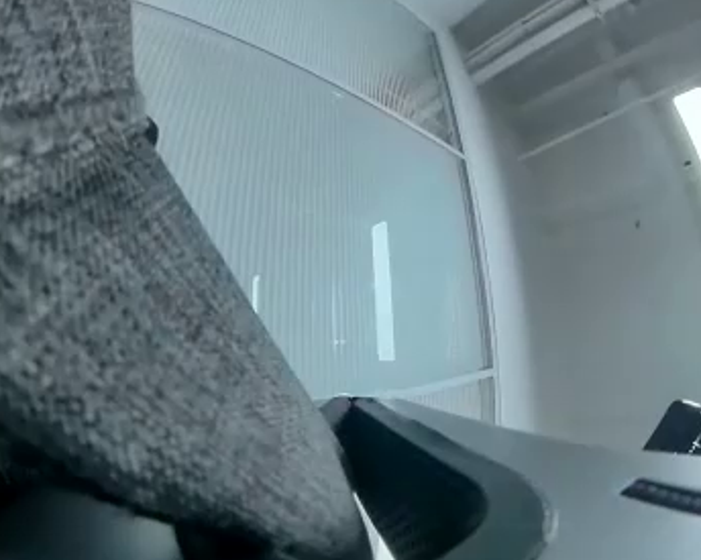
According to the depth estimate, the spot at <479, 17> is 1690mm from the camera.
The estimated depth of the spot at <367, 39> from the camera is 1176mm.
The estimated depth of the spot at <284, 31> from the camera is 881mm.
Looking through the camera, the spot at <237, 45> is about 764mm away.
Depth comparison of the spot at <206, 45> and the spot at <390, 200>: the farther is the spot at <390, 200>.
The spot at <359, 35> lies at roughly 1144mm from the camera.
